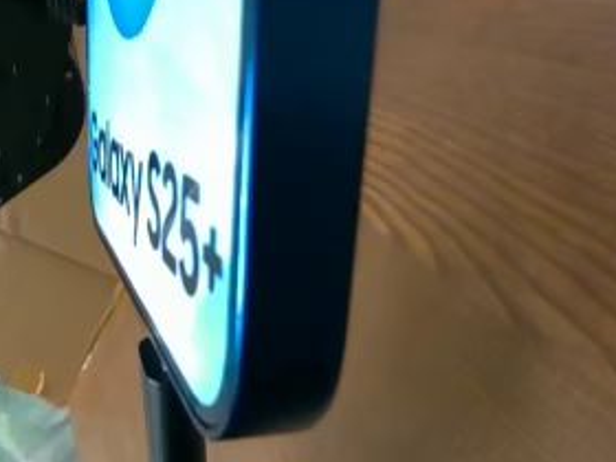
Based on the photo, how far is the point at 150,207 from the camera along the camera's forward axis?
67 mm

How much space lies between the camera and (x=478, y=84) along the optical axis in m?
0.525

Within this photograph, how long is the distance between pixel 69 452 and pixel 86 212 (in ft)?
1.268

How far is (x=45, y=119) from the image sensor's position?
0.221 metres

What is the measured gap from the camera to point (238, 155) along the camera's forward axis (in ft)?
0.152

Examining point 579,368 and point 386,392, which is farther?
point 386,392

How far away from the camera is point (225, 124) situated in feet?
0.158

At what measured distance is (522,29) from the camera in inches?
20.28

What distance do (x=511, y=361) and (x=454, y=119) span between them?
7.68 inches

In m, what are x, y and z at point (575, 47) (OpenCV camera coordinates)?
(0.152, -0.106, 0.468)

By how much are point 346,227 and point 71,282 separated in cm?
94.5

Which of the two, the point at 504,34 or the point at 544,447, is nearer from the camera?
the point at 544,447

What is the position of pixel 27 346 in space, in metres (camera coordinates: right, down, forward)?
(-0.391, 0.160, 0.942)

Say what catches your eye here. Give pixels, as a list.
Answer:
- long thin black charger cable (168, 441)

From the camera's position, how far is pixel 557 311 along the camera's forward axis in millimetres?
392

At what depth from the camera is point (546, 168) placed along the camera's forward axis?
17.37 inches

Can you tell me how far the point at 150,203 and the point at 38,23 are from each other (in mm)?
171
